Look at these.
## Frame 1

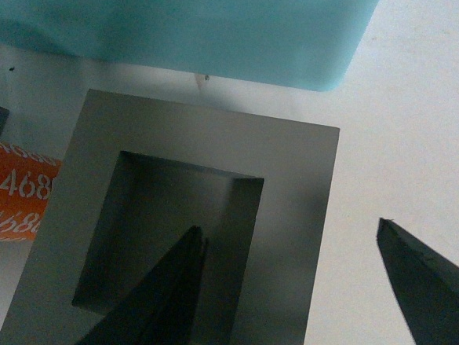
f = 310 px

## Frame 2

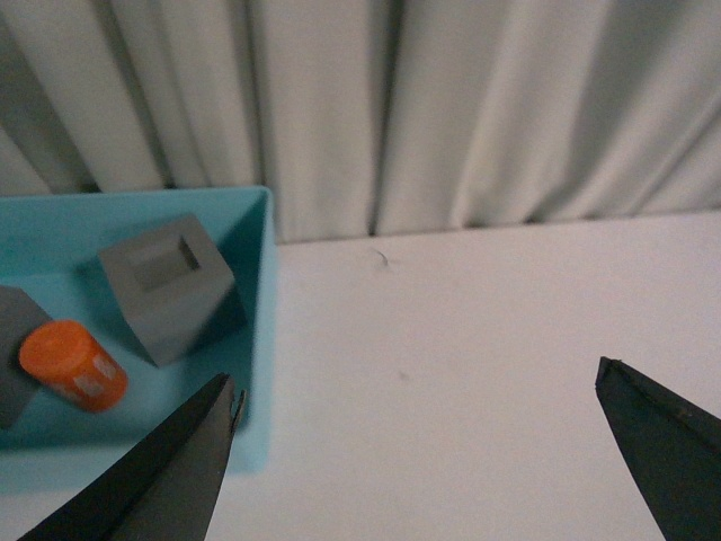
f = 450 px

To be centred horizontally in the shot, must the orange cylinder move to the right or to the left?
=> right
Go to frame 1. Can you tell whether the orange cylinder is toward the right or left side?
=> left
